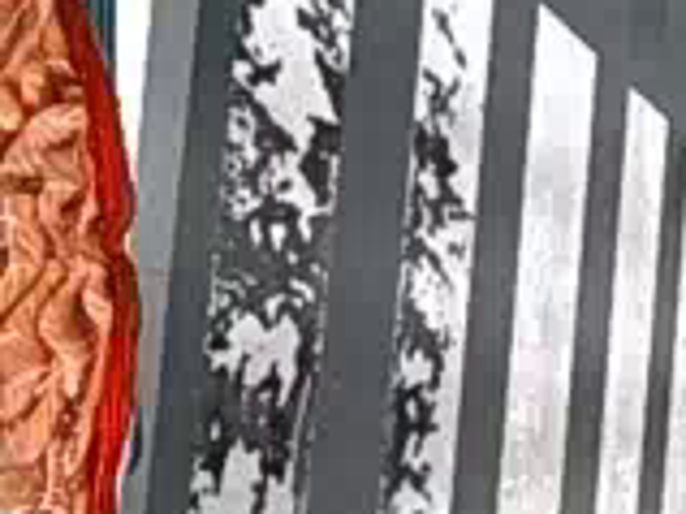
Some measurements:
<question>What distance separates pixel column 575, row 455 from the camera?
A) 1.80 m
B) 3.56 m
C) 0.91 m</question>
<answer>B</answer>
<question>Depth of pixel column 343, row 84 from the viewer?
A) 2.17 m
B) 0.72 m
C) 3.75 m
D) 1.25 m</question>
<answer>A</answer>
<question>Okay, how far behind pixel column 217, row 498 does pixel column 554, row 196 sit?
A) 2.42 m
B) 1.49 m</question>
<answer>B</answer>
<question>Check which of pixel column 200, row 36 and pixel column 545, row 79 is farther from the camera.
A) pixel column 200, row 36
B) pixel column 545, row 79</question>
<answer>B</answer>
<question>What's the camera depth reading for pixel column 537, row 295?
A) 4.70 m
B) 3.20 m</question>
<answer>B</answer>
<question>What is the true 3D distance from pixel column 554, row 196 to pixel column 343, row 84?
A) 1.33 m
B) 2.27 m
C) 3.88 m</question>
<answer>A</answer>
